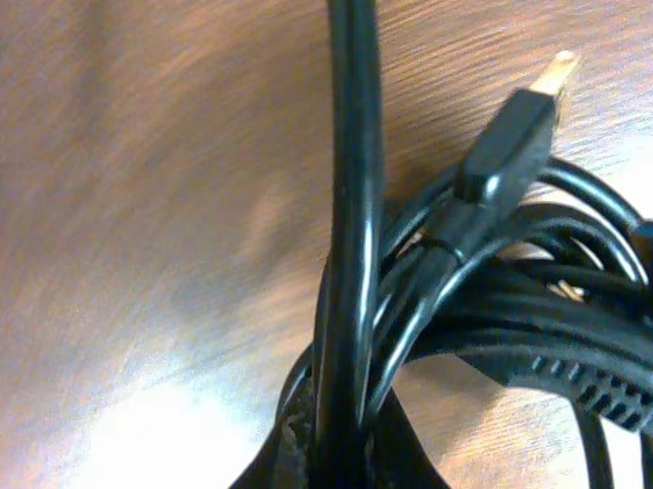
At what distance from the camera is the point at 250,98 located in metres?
0.118

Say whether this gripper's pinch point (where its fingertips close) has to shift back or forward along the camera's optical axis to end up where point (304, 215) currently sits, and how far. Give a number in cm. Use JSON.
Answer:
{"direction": "forward", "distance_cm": 3.0}

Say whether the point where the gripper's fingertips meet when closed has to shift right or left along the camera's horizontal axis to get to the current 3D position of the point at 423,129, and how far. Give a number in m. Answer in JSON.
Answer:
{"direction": "right", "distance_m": 0.021}

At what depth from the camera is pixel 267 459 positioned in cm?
6.2

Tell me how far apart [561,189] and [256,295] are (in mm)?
89

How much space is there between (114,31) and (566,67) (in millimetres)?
115

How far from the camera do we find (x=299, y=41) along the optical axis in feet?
0.372

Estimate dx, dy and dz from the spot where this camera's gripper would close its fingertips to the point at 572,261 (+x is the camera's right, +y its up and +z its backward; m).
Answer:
(0.053, 0.030, -0.005)

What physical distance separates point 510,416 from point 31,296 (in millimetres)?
154

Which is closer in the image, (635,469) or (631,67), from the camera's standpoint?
(631,67)

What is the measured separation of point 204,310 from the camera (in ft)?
0.446

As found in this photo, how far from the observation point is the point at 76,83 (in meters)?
0.122

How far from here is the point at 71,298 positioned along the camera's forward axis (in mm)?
139

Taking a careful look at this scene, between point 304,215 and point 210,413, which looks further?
point 210,413

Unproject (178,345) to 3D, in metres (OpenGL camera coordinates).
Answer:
(-0.046, -0.032, -0.140)

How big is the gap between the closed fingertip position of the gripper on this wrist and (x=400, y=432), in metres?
0.028

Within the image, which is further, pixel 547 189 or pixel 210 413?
pixel 210 413

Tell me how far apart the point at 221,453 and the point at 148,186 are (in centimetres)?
9.0

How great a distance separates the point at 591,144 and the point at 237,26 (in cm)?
9.8

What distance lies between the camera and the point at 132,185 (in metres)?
0.128

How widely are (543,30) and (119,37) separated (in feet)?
0.357

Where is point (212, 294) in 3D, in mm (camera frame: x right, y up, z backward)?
(-34, -15, -134)

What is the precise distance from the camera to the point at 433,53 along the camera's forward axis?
111 millimetres

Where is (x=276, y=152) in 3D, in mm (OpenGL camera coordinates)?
(-13, 25, -121)

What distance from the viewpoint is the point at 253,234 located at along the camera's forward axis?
0.128 m
